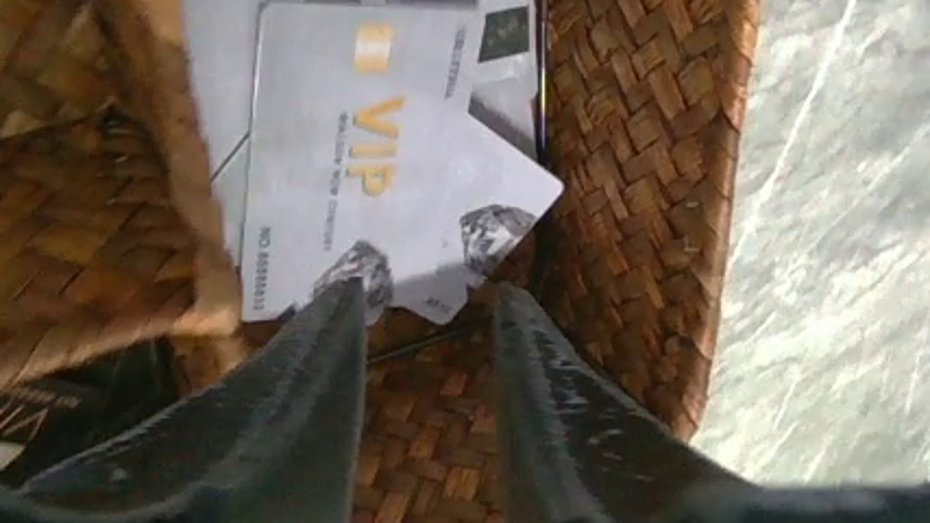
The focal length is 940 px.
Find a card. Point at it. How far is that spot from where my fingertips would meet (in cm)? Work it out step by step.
Where the fingertips would meet: pixel (429, 304), depth ~ 14.9 cm
Card: pixel (364, 66), depth ~ 22.1 cm
Forward = object depth - fingertip depth = 22.1 - 14.9 = 7.2 cm
Right of the fingertips ~ -1.8 cm
Down from the fingertips ~ -4.7 cm
Straight-line distance = sqrt(forward**2 + right**2 + down**2) = sqrt(7.2**2 + (-1.8)**2 + (-4.7)**2) = 8.8 cm
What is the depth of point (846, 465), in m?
0.478
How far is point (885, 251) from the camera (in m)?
0.400
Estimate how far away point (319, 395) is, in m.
0.108
